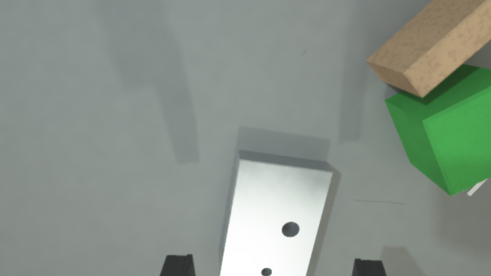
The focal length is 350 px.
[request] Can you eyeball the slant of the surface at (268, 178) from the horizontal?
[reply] 0°.
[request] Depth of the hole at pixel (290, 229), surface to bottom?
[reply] 0.9 cm.
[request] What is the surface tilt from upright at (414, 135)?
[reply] 0°.
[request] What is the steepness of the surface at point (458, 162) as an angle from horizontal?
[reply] 0°.
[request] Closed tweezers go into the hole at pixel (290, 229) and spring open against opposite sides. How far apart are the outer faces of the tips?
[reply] 0.9 cm.
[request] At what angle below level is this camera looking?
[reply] 71°.
